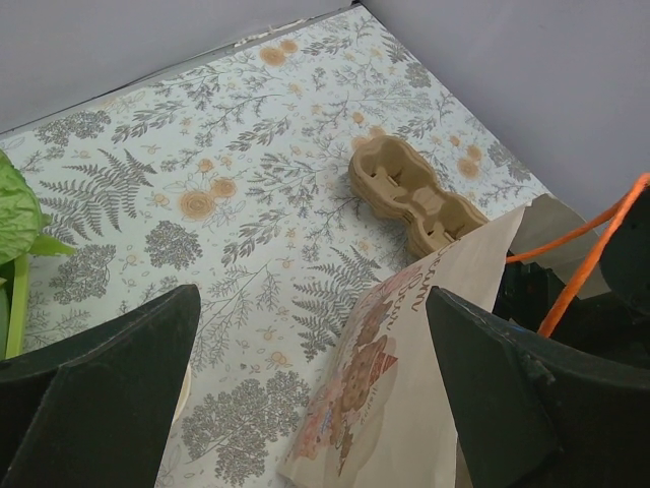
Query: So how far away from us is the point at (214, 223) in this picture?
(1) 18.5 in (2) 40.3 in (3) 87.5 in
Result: 1
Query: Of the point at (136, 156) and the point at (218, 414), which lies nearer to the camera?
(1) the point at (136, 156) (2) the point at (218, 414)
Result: 2
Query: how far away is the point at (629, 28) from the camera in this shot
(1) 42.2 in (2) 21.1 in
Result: 2
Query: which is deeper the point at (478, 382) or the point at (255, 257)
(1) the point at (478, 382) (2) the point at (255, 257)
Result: 2
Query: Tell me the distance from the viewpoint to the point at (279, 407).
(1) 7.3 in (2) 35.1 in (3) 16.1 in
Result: 3
